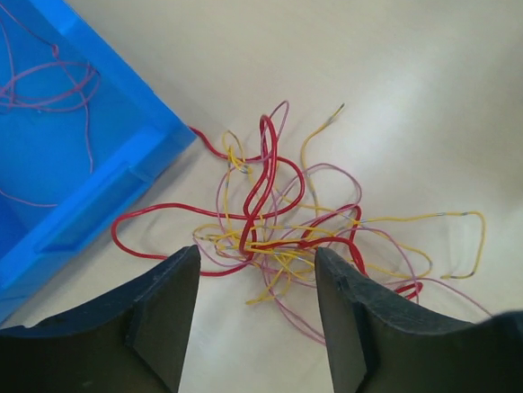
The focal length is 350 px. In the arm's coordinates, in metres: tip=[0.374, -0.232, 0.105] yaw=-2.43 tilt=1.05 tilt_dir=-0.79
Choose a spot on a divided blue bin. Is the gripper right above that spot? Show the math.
Divided blue bin: at (32, 148)
Spot straight below the gripper: (278, 258)
Gap right in the picture ≈ -0.186 m
Gap up in the picture ≈ 0.083 m
Picture right, in the arm's axes = (cos(yaw), sin(yaw)) = (cos(-2.43), sin(-2.43)) = (-0.757, -0.653)
Picture up, in the arm's axes = (-sin(yaw), cos(yaw)) = (0.653, -0.757)
Move = gap right * picture right + gap up * picture up = -0.186 * (-0.757, -0.653) + 0.083 * (0.653, -0.757) = (0.195, 0.059) m
New position = tip + move = (0.374, -0.232) + (0.195, 0.059) = (0.569, -0.173) m
Length of the move = sqrt(0.195^2 + 0.059^2) = 0.204 m
Lined up (within 0.02 m)? 0.204 >= 0.02, so no
